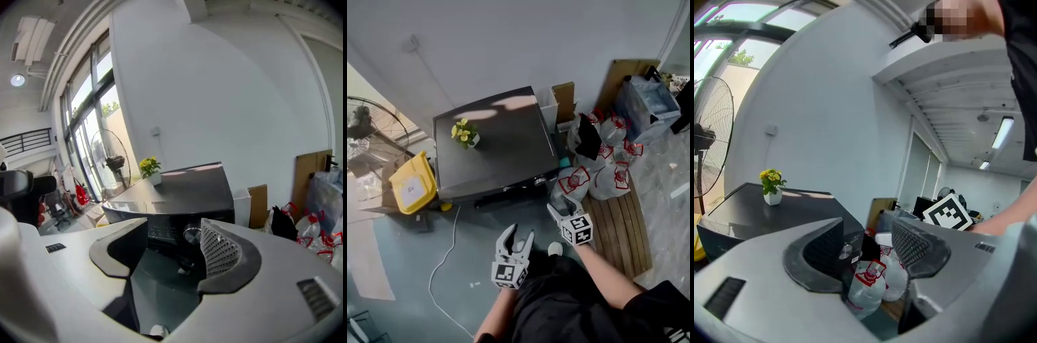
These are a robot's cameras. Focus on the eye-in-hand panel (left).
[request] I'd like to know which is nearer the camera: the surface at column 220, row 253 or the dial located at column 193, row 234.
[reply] The surface at column 220, row 253 is closer.
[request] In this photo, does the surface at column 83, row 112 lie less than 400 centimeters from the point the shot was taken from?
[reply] yes
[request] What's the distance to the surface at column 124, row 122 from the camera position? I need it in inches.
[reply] Somewhere near 43 inches.
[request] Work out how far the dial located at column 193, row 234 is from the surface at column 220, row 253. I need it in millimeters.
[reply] approx 192 millimeters
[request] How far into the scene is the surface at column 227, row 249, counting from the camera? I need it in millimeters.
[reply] The depth is 61 millimeters.
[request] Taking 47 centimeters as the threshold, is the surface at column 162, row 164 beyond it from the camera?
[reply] yes
